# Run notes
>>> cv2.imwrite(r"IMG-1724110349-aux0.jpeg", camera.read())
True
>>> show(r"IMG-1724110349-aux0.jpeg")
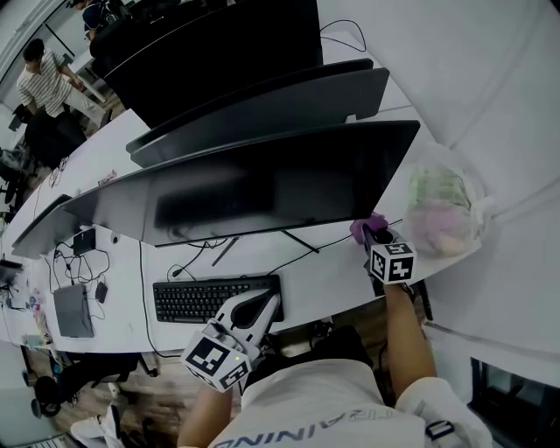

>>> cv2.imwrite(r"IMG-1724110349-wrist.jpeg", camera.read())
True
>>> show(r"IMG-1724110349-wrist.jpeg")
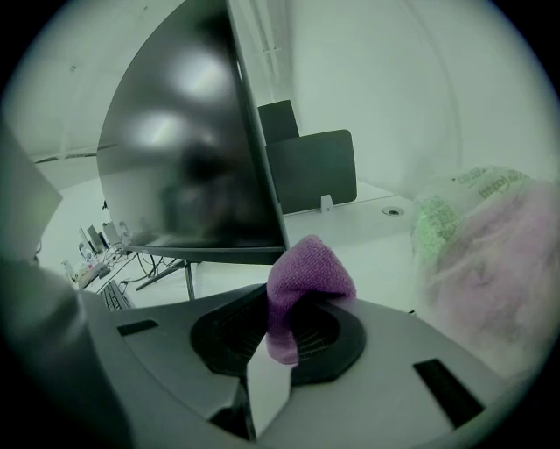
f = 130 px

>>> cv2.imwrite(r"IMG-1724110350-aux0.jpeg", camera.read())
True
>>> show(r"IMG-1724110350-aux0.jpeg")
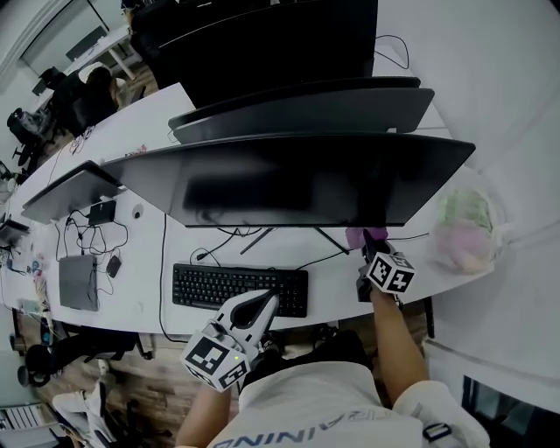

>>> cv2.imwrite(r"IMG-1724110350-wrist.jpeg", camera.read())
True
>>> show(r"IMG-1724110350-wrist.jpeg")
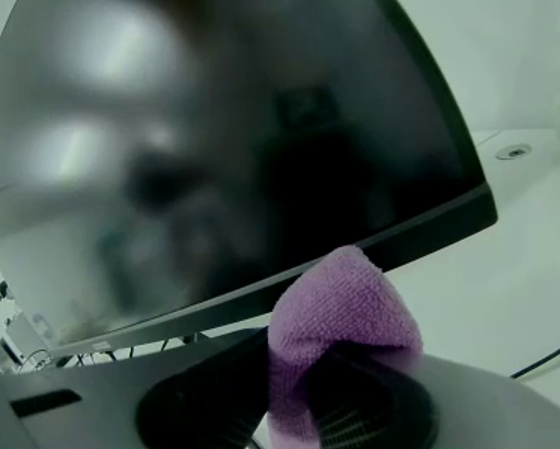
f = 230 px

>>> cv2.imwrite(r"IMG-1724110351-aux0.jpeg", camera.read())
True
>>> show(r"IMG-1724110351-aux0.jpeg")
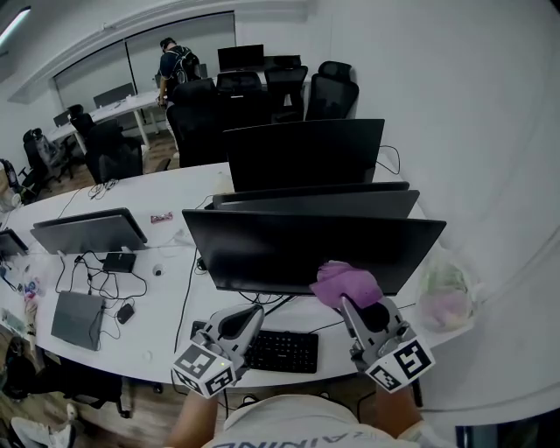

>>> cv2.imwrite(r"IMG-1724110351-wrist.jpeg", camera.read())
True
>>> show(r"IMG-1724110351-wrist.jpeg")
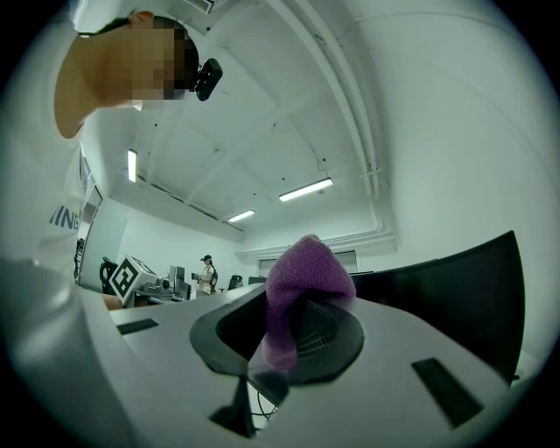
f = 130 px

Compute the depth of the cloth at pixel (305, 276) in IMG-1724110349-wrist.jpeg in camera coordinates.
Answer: 7.3 cm
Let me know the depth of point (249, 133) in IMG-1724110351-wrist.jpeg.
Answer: 210.7 cm
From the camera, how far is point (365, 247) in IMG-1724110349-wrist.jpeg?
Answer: 26.4 cm
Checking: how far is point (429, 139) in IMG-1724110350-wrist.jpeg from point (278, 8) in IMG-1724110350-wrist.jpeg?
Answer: 7.9 cm
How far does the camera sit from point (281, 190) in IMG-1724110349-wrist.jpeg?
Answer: 47.6 cm
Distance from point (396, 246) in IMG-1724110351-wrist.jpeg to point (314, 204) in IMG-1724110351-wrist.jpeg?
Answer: 249.8 cm
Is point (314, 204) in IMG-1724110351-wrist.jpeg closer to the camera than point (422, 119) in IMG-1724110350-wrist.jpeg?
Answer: nope
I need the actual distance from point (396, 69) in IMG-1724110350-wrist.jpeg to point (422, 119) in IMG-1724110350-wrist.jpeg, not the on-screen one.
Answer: 2.1 cm
